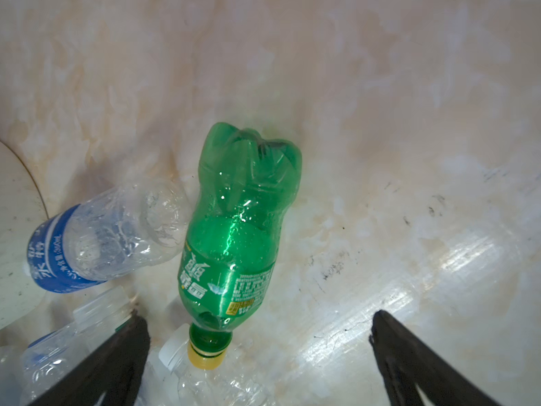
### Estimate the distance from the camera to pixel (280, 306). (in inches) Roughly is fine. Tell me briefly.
The depth of pixel (280, 306) is 8 inches.

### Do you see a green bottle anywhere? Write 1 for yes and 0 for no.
1

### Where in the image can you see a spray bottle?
There isn't a spray bottle in this view.

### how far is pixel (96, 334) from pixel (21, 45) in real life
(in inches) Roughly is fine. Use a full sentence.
The segment joining pixel (21, 45) and pixel (96, 334) has a length of 11 inches.

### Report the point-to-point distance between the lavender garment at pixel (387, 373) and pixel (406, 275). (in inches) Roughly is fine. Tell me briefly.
The camera can't see the lavender garment from here.

